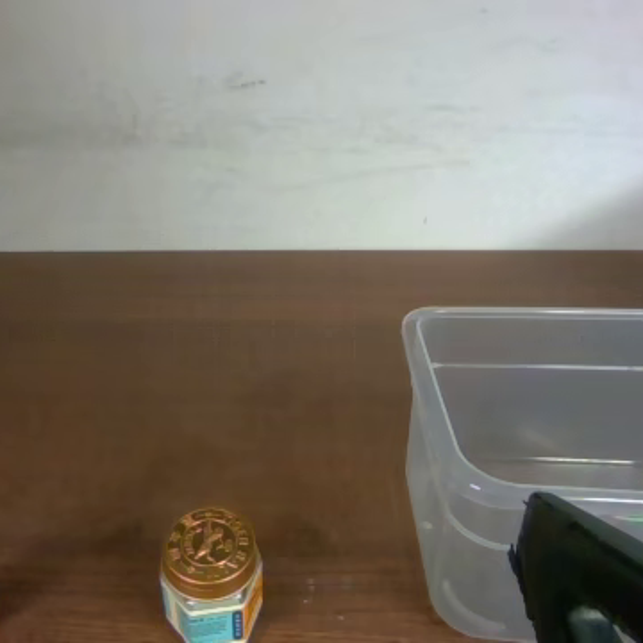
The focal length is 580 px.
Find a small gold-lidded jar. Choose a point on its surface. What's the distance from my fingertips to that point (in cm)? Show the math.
Where the fingertips would meet: at (237, 528), depth ≈ 9.5 cm
Small gold-lidded jar: at (211, 556), depth ≈ 23.8 cm
Forward = object depth - fingertip depth = 23.8 - 9.5 = 14.3 cm
Right of the fingertips ≈ -1.2 cm
Down from the fingertips ≈ 6.2 cm
Distance = √(forward² + right² + down²) = √(14.3² + (-1.2)² + 6.2²) = 15.6 cm
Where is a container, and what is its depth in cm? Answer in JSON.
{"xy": [631, 411], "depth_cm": 31.5}
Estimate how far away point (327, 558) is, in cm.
29.5
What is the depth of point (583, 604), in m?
0.079
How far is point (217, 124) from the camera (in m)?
0.586
